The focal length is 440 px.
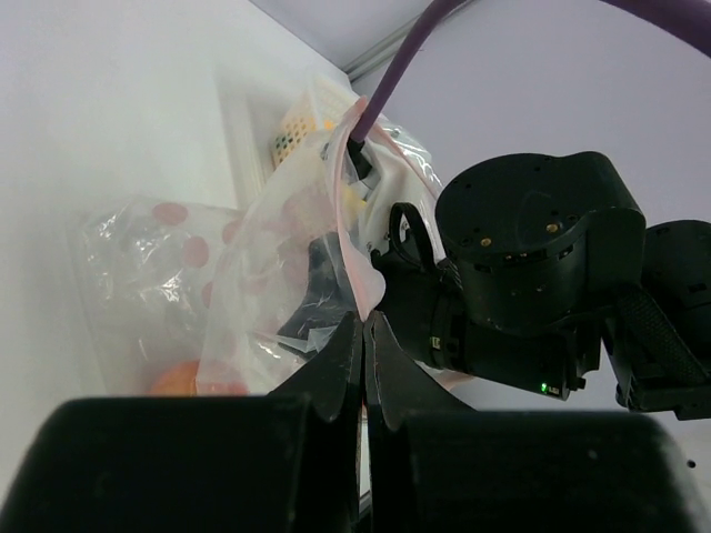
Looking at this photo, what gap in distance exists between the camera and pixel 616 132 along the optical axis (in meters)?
0.670

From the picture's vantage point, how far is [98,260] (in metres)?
0.320

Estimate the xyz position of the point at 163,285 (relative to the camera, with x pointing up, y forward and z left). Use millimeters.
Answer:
(-15, 358, 164)

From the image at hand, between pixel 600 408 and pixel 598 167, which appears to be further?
pixel 600 408

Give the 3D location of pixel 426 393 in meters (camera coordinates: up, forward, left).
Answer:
(-0.024, 0.081, -0.012)

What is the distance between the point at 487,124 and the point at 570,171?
0.676m

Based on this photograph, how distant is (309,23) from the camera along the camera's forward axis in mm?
764

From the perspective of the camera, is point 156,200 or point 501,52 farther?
point 501,52

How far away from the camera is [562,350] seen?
19.2 centimetres

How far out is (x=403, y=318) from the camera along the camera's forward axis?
0.229 m

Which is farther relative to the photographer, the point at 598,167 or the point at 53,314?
the point at 53,314

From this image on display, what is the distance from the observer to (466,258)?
0.510ft

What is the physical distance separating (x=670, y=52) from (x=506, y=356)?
68.3 cm

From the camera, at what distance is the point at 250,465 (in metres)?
0.031

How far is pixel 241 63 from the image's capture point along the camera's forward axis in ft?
1.886

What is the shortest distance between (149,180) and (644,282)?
1.243 ft

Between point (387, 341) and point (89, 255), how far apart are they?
0.949 ft

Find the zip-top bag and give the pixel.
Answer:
(264, 259)
